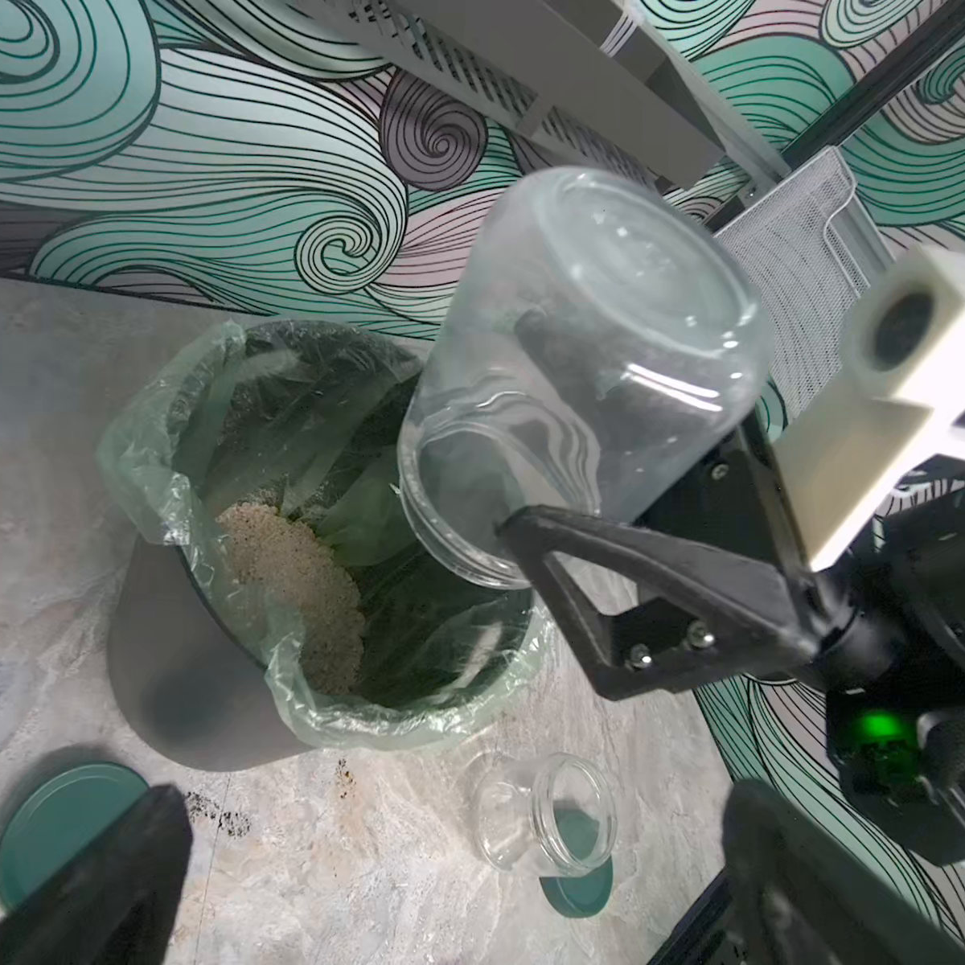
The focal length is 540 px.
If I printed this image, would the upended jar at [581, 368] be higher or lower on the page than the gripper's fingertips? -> higher
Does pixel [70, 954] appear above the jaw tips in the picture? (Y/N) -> N
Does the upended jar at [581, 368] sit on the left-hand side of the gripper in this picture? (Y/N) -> N
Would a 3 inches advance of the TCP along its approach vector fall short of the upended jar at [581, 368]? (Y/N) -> N
